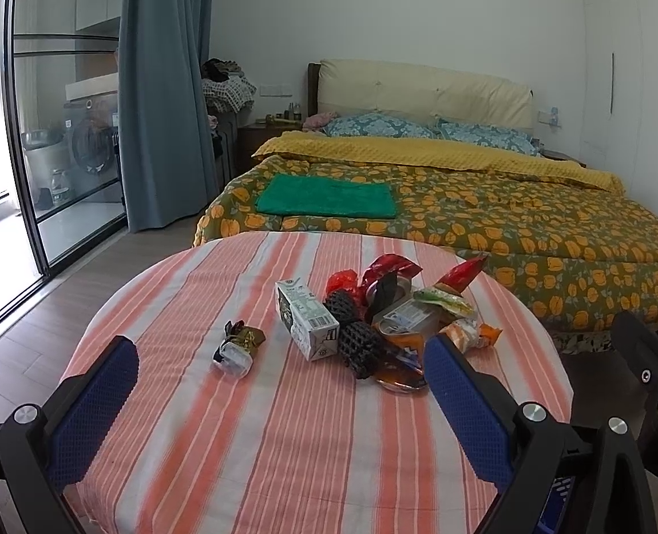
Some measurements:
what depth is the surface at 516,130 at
2.19 meters
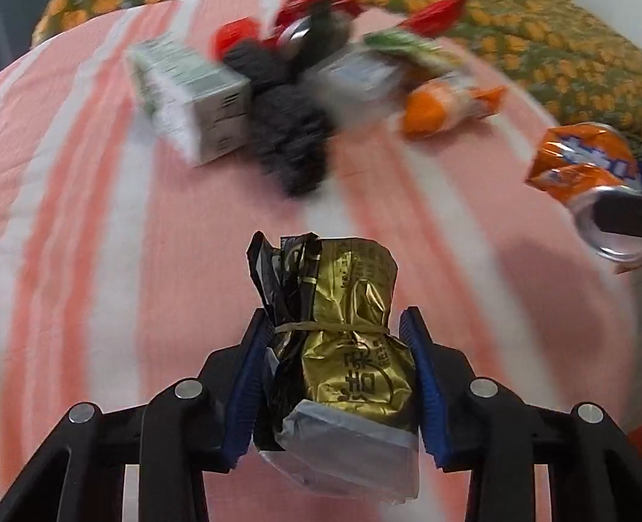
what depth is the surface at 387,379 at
0.09 meters
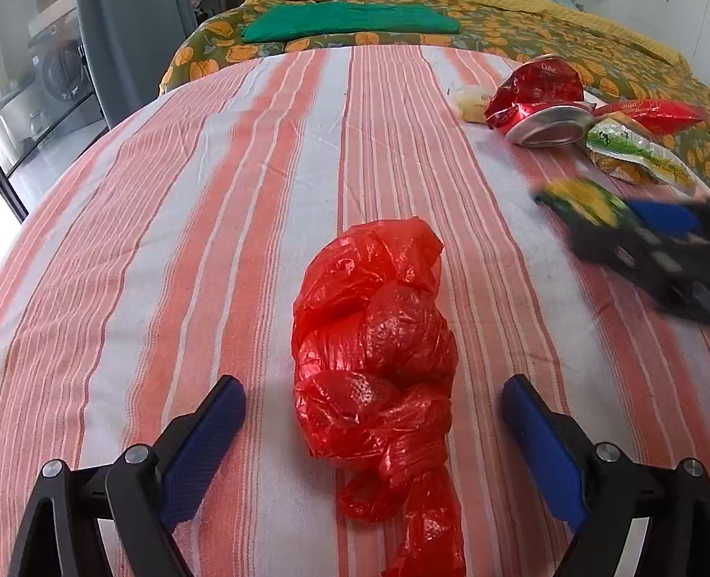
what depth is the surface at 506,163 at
0.19 meters
